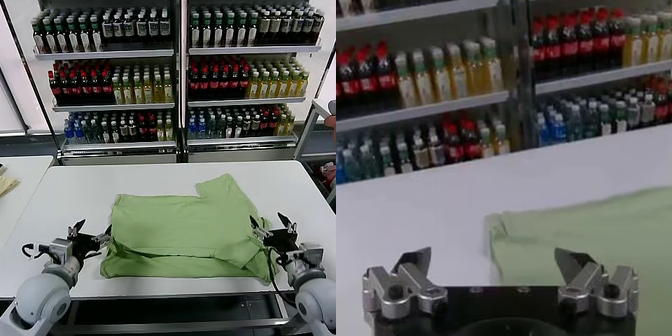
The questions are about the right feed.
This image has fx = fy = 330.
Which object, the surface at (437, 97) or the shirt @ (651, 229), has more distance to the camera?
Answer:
The surface at (437, 97).
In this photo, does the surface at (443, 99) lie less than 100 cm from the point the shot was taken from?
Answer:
No.
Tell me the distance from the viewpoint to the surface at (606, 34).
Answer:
138.2 cm.
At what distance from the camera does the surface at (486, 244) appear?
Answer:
38.6 cm.
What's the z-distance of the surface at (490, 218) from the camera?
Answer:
43.3 cm.
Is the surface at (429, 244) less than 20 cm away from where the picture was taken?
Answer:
No.
